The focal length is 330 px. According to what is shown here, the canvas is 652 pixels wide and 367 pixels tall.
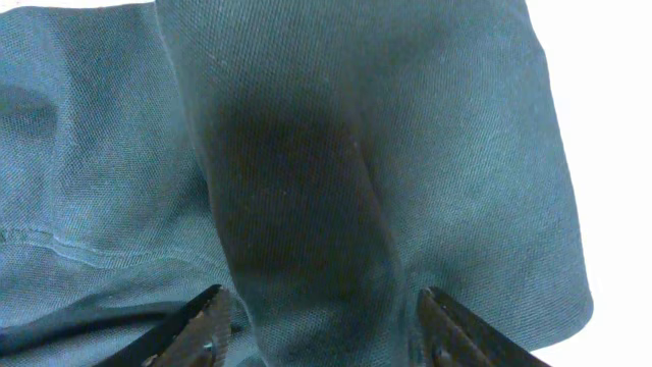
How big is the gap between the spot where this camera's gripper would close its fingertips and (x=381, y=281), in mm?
19

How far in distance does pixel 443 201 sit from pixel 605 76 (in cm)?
11.9

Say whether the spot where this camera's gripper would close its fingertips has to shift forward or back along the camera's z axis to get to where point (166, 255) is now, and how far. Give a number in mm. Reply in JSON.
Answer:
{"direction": "forward", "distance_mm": 36}

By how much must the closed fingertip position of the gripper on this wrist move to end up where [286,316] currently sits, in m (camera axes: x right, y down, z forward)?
(-0.011, 0.005, 0.003)

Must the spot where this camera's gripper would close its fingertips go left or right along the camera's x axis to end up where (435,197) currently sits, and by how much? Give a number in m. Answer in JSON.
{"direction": "right", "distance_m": 0.038}

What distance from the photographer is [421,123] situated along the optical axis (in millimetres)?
111

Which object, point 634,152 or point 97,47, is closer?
point 97,47

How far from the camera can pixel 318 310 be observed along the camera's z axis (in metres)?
0.098

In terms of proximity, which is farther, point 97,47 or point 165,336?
point 97,47

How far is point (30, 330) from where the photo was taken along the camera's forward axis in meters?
0.139

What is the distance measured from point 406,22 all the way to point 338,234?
72mm

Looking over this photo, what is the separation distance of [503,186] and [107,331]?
6.63 inches

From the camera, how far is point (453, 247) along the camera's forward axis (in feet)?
0.367

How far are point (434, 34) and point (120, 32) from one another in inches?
4.53

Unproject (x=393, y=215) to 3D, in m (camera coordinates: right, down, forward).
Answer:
(0.024, 0.011, 0.113)

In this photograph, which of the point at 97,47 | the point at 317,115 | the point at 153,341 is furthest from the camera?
the point at 97,47

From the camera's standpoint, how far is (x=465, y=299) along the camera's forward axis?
112 millimetres

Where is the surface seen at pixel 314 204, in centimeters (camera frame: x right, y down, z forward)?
(-0.3, 0.6, 9.6)

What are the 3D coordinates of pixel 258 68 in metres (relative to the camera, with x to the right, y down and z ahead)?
(-0.018, -0.031, 0.090)

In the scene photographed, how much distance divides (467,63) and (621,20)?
106mm

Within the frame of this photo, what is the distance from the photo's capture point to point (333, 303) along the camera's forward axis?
0.320 ft

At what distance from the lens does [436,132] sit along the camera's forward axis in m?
0.110

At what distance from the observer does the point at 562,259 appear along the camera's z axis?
11.0 cm

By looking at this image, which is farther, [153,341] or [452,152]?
[452,152]

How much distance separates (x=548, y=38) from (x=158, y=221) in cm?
19.0

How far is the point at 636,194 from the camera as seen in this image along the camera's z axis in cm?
16.7

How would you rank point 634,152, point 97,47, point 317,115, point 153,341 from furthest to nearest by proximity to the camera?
point 634,152
point 97,47
point 317,115
point 153,341
